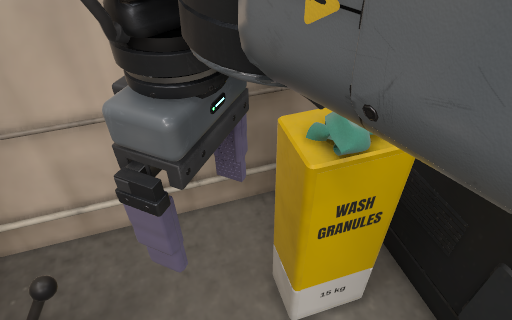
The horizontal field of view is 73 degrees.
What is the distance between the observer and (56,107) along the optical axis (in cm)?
108.3

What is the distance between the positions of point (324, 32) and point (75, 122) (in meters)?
1.196

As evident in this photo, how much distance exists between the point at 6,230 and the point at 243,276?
892 mm

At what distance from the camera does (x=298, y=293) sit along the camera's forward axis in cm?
106.7

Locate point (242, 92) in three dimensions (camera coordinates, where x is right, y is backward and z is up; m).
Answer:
(-0.010, -0.256, 0.049)

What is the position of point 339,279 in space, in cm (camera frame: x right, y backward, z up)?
(26.1, -109.0, -37.4)

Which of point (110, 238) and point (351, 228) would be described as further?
point (110, 238)

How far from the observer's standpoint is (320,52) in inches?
3.10

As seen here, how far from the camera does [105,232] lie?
148.4cm

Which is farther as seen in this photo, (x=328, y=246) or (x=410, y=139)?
(x=328, y=246)

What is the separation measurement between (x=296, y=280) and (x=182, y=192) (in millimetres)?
666

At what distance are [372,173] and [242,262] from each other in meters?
0.757

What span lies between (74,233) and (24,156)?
42.5cm

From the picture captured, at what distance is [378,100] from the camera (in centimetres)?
6.9

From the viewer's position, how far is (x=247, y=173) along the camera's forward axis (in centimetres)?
148.2

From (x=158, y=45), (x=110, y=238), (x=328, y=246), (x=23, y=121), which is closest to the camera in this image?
(x=158, y=45)

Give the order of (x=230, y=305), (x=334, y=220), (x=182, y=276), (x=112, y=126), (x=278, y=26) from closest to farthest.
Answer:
(x=278, y=26), (x=112, y=126), (x=334, y=220), (x=230, y=305), (x=182, y=276)

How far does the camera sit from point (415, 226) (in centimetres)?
119.0

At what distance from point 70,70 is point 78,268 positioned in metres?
0.776

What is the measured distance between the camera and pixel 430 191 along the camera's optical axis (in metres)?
1.081

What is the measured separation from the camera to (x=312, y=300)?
1.129 m

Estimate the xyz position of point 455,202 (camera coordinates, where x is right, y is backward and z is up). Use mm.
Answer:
(567, -990, -121)

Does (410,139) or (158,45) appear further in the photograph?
(158,45)
